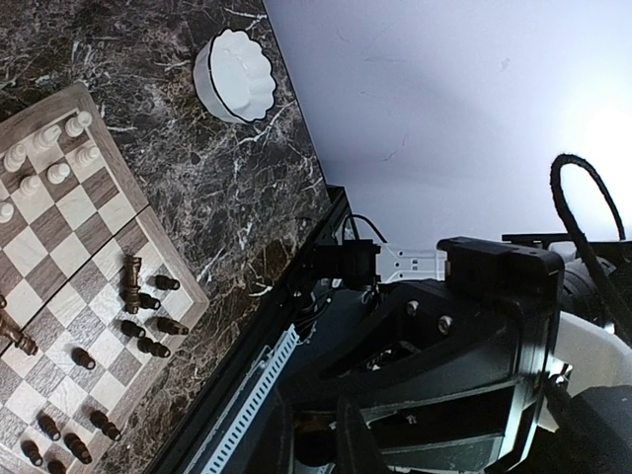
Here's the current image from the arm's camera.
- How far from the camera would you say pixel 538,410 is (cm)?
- about 11 centimeters
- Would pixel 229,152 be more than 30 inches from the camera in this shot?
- no
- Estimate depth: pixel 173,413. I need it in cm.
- about 36 centimeters
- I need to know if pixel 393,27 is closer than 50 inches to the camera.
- yes
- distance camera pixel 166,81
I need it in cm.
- about 36 centimeters
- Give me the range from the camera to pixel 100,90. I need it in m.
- about 0.28 meters
